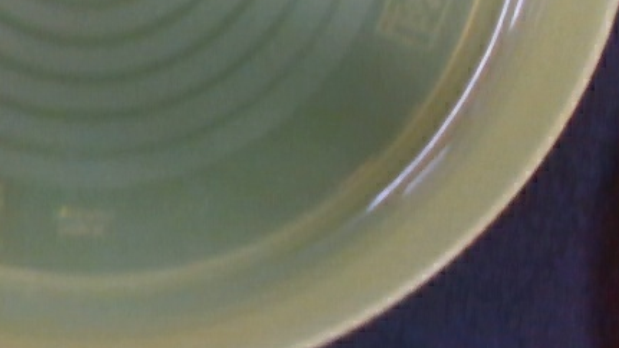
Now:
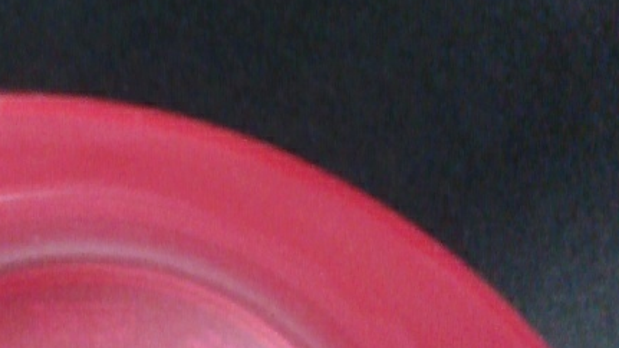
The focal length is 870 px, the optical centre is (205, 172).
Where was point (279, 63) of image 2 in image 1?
out of view
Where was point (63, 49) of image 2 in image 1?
out of view
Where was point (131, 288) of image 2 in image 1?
out of view
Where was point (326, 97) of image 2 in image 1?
out of view
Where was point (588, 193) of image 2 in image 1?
out of view
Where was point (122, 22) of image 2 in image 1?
out of view
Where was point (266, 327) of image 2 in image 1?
out of view
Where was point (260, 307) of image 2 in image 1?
out of view
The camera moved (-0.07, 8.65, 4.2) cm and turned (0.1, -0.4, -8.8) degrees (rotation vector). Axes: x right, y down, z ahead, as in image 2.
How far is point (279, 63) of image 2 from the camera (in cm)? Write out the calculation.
Match in image 1: out of view, so can't triangulate
Depth ≈ 12.0 cm
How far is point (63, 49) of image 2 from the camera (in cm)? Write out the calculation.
Match in image 1: out of view, so can't triangulate
Depth ≈ 12.1 cm
